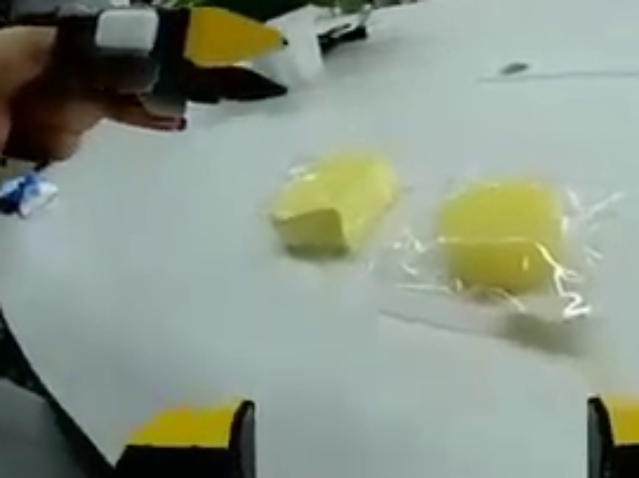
How far back from the lens is the spot at (x=482, y=429)? Round it.
=> 22 centimetres, roughly.
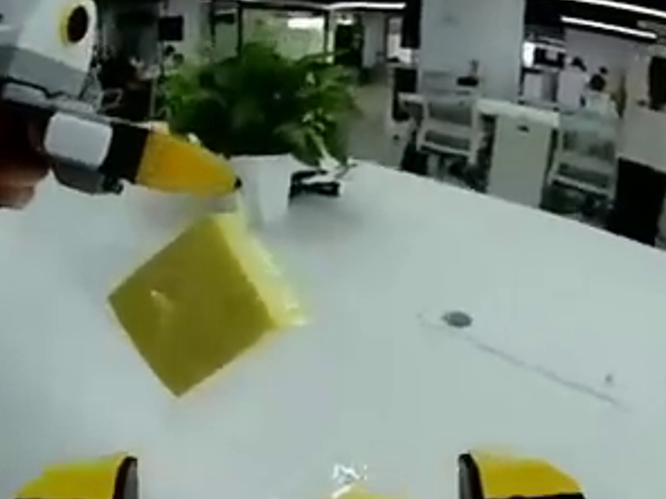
How far back from the lens is the spot at (x=372, y=448)? Round it.
=> 39 centimetres, roughly.
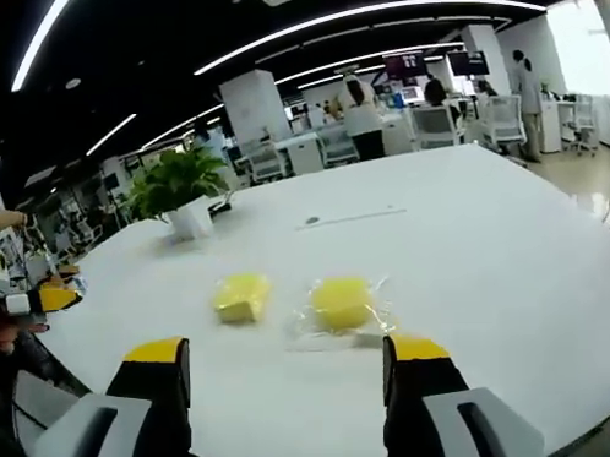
How far back from the lens is the spot at (x=370, y=333)? Round it.
=> 31 centimetres, roughly.
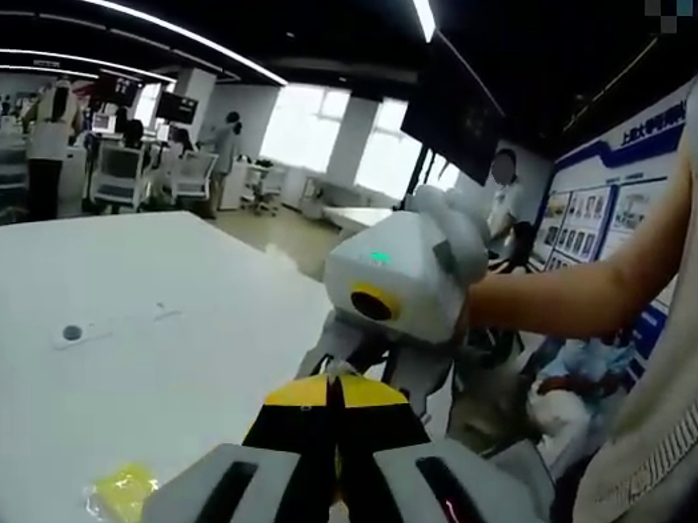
How far back from the lens is the spot at (x=233, y=333)? Round it.
=> 52 centimetres, roughly.
